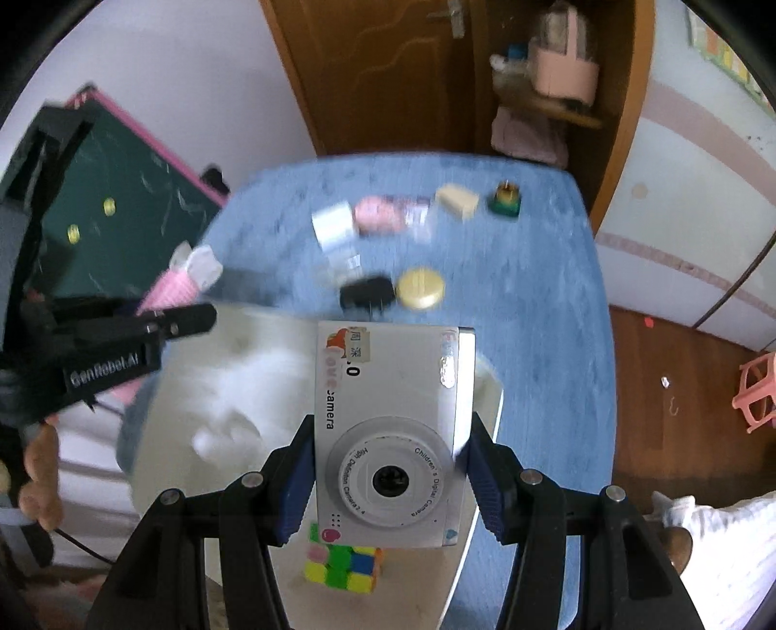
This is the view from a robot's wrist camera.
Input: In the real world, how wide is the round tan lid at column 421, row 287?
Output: Approximately 5.2 cm
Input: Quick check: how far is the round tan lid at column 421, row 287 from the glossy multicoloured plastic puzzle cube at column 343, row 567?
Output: Approximately 27.7 cm
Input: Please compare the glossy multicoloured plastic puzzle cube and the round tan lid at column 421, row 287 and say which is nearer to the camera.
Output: The glossy multicoloured plastic puzzle cube
